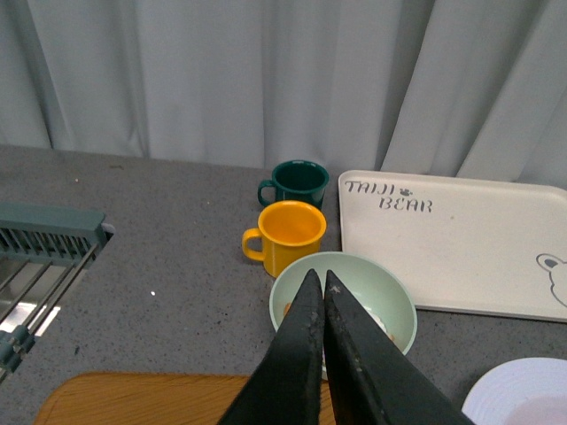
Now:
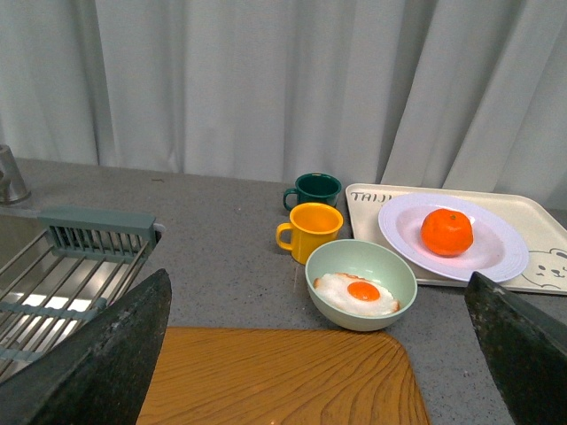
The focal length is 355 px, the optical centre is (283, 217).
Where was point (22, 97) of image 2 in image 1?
out of view
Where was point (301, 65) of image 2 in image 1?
[280, 23]
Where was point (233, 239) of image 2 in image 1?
[195, 244]
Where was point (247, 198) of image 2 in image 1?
[220, 189]
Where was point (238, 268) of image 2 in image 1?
[196, 284]
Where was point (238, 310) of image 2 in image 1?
[186, 345]
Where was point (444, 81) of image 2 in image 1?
[463, 41]
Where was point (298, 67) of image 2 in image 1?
[276, 26]
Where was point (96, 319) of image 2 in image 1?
on the gripper
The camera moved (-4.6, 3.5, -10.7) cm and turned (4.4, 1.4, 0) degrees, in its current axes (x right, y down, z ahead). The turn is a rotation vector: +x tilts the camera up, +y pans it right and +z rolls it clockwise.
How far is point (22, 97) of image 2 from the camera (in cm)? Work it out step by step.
Match in image 1: out of view, so can't triangulate
Depth ≈ 65.7 cm
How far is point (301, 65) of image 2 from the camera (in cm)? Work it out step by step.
Match in image 1: (280, 23)
Lens distortion: small
Corrected for the turn = (280, 23) rotated by (-4.4, -1.4, 0) degrees = (272, 57)
Shift in x = 272 - 301 = -29 px
Pixels from centre = 272 - 283 = -11 px
Depth = (focal length × move right - pixels from centre × move ahead) / shift = (355 × (-4.6) - (-11) × (-10.7)) / (-29) = (-1633 - 117.7) / (-29) = -1750.7 / (-29) = 60.4 cm
